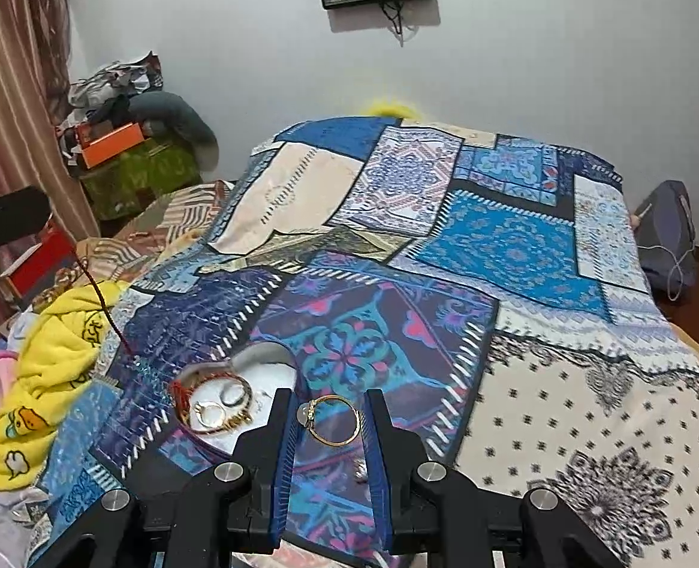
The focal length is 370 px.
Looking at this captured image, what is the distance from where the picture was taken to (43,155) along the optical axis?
129.1cm

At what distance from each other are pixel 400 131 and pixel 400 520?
0.778 meters

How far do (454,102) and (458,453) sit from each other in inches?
53.17

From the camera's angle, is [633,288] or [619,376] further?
[633,288]

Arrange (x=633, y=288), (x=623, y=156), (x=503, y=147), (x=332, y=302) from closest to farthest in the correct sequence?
(x=332, y=302) < (x=633, y=288) < (x=503, y=147) < (x=623, y=156)

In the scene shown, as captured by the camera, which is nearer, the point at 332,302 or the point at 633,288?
the point at 332,302

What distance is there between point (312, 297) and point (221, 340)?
0.094 metres

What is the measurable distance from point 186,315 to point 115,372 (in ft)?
0.447

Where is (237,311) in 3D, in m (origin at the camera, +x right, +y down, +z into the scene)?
(-0.109, 0.026, 0.349)

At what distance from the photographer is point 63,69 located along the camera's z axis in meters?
1.378

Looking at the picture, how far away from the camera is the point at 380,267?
15.27 inches

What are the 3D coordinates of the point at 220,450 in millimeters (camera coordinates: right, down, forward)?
(-81, 106, 209)

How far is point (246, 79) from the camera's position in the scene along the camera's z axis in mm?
1429

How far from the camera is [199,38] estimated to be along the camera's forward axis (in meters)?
1.332

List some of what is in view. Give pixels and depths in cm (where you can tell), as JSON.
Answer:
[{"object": "glassy ring", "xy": [212, 413]}, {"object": "red cord bracelet", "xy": [185, 394]}, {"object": "white shallow dish", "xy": [269, 379]}, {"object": "pale stone", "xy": [335, 421], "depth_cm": 25.3}, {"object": "thin red thread", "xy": [101, 298]}]

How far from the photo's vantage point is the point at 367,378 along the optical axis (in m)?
0.269

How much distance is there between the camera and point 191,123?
150.1cm

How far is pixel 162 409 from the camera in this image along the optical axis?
0.270 meters
